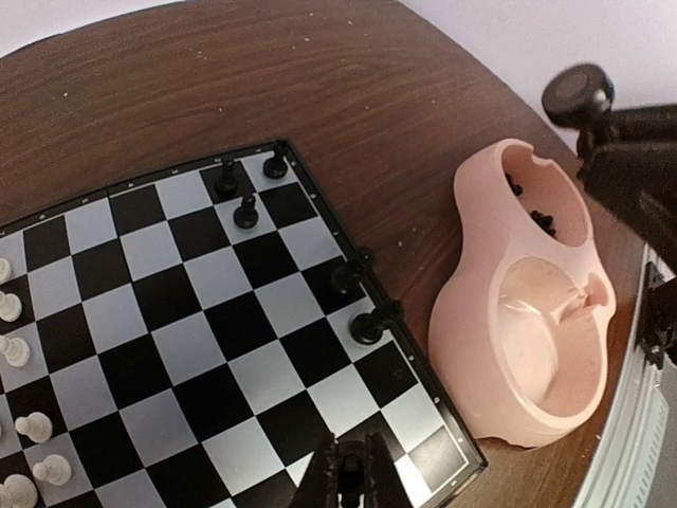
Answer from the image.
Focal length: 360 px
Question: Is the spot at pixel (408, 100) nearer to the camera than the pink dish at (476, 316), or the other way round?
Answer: Looks like the pink dish at (476, 316).

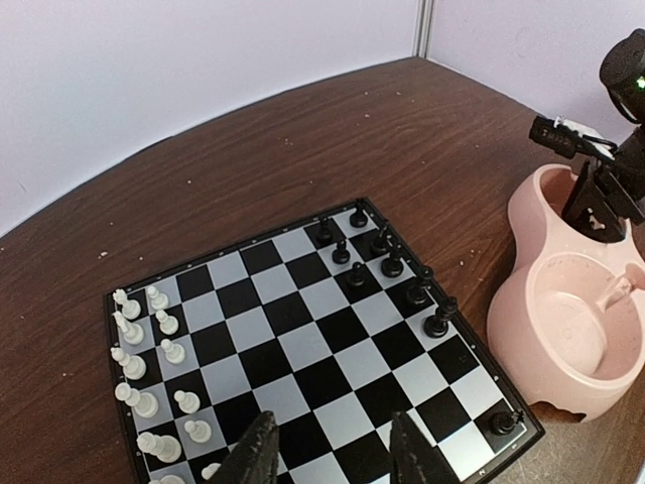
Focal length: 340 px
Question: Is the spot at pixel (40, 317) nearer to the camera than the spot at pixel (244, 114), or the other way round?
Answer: Looks like the spot at pixel (40, 317).

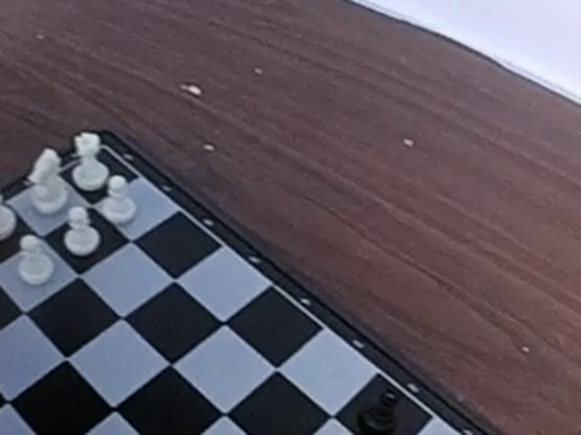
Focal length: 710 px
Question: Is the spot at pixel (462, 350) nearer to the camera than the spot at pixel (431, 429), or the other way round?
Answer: Looks like the spot at pixel (431, 429).

